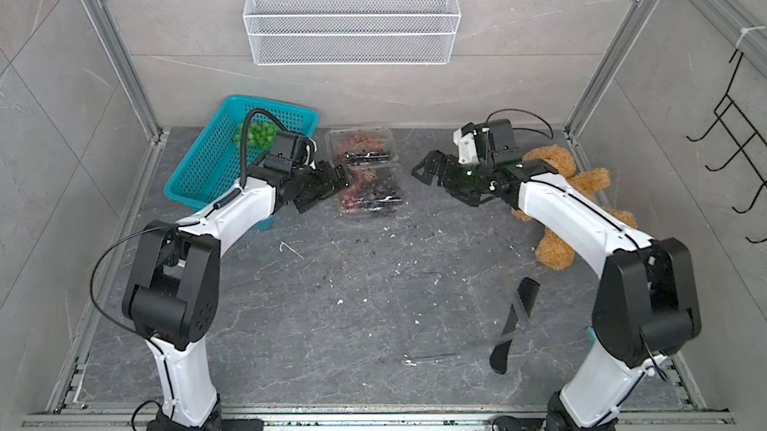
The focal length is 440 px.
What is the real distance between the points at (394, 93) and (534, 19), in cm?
37.4
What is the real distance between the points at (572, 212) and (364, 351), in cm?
48.3
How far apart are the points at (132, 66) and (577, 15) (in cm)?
106.9
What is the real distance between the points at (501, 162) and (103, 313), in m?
0.601
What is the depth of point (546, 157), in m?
1.037
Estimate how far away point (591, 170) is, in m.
0.988
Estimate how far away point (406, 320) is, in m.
0.891
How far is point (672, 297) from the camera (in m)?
0.507
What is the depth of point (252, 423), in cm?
76.9
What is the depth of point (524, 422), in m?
0.767
